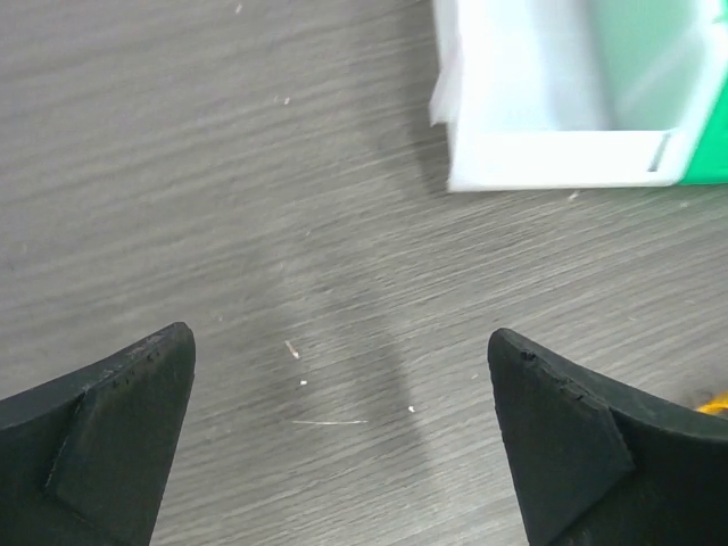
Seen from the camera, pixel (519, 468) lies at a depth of 5 inches.
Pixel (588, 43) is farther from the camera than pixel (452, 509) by 3 inches.
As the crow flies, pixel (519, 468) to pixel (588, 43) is 11 inches.
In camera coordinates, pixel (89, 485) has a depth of 3 inches.
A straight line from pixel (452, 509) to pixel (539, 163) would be 7 inches long.
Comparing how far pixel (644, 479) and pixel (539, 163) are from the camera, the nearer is pixel (644, 479).
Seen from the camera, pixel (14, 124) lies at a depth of 11 inches.
